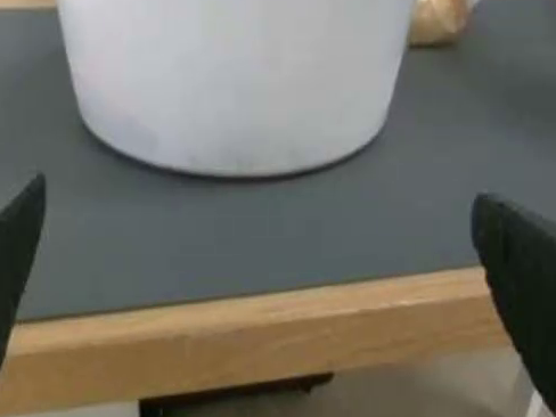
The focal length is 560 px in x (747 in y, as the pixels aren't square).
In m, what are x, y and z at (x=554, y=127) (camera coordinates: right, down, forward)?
(0.164, -0.037, 0.354)

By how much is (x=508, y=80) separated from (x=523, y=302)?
335 millimetres

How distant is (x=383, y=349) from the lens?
24.5 centimetres

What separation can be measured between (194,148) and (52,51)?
0.709 feet

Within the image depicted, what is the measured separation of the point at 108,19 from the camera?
0.248 metres

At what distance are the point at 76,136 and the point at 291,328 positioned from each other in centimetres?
16.3

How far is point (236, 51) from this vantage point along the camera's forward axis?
0.799ft

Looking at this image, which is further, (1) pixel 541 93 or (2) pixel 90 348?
(1) pixel 541 93

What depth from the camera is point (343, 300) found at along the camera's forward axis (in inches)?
9.20

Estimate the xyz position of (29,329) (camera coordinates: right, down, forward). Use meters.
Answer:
(-0.095, 0.035, 0.204)

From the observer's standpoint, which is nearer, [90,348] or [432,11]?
[90,348]

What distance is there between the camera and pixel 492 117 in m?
0.364

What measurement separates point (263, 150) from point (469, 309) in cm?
10.6

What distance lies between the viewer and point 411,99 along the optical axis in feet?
1.254

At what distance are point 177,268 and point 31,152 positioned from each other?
0.120 meters

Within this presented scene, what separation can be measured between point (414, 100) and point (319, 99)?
0.128m

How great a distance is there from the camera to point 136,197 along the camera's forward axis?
0.883 ft

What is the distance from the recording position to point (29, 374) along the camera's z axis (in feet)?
0.669

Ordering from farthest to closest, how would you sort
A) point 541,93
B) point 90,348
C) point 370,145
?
1. point 541,93
2. point 370,145
3. point 90,348

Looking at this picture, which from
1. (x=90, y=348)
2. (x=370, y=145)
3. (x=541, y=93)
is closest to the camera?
(x=90, y=348)

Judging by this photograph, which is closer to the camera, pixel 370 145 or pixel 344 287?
pixel 344 287

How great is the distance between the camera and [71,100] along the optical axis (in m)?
0.348

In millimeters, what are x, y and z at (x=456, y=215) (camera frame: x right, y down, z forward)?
(84, 2, 276)
